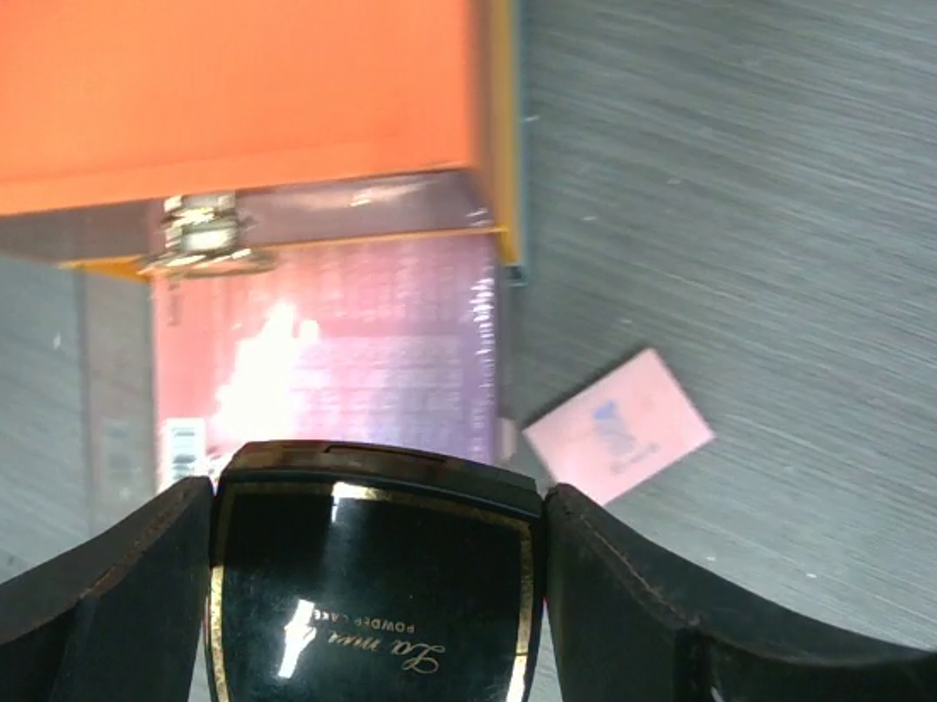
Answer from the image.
Would pulling the pink square to the left bring it closer to the centre of the photo?
Answer:
yes
To bring the pink square into the middle of the view after focusing on the black gold-rimmed compact, should I tell the operator to pan right or left?
Answer:
right
